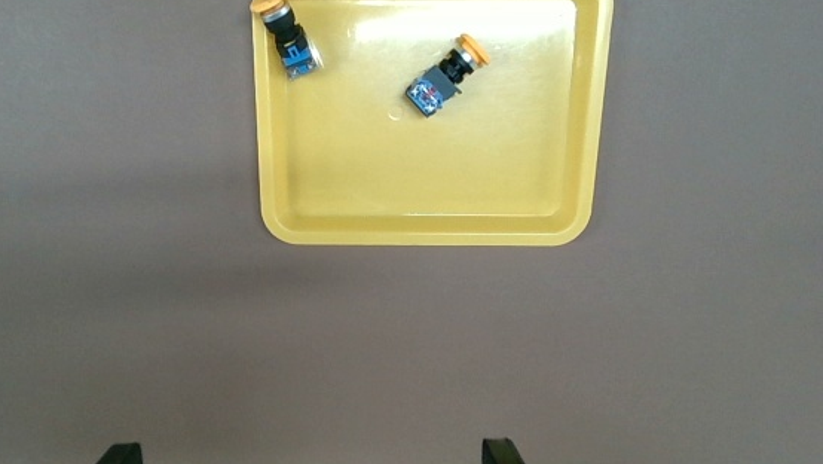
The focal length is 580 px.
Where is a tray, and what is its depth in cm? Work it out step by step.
Location: (355, 168)
Edge pixels: (257, 104), (600, 104)
Size in the image = 600 - 257 = 343 px
Real size ~ 33.0 cm
Depth = focal length * real size / size in the image = 580 * 33.0 / 343 = 55.8 cm
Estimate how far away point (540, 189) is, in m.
0.594
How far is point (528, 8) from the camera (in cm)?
54.6
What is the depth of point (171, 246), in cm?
63.1
